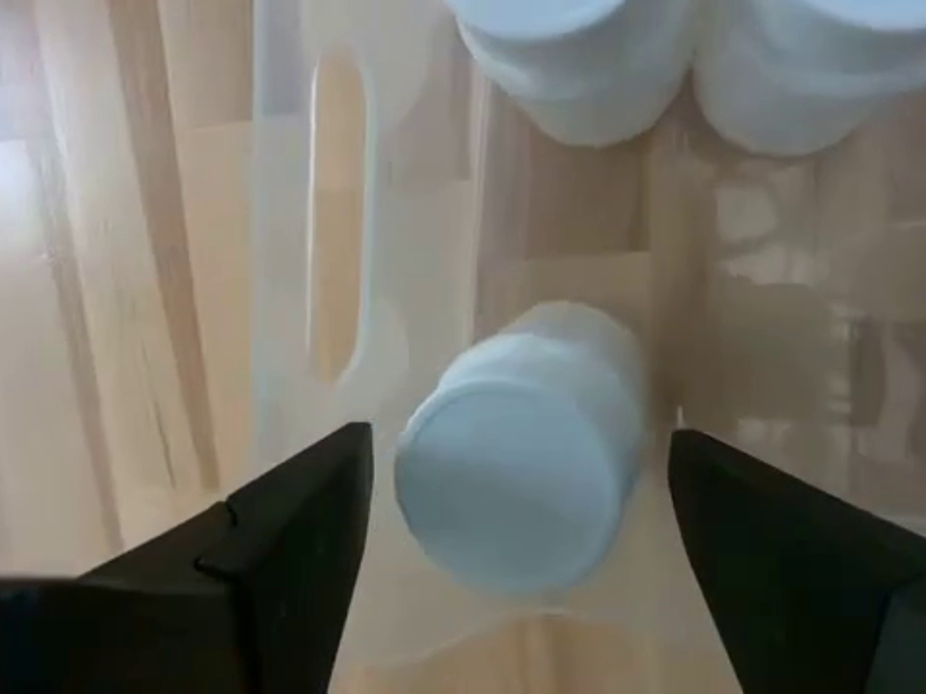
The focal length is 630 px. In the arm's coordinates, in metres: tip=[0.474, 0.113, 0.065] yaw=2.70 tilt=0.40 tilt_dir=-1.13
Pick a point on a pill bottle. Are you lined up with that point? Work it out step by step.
Pill bottle: at (517, 457)
Where the gripper would land: (532, 460)
Offset right in the image ~ 0.002 m
Offset up in the image ~ 0.005 m
Image right, in the arm's axes = (cos(yaw), sin(yaw)) = (cos(2.70), sin(2.70)) = (-0.904, 0.427)
Image up, in the arm's axes = (-sin(yaw), cos(yaw)) = (-0.427, -0.904)
Move = offset right * image right + offset up * image up = 0.002 * (-0.904, 0.427) + 0.005 * (-0.427, -0.904) = (-0.004, -0.004) m
Target = tip + move = (0.474, 0.113) + (-0.004, -0.004) = (0.470, 0.109) m
Distance to move = sqrt((-0.004)**2 + (-0.004)**2) = 0.006 m
Lined up (within 0.02 m)? 0.006 < 0.02, so yes
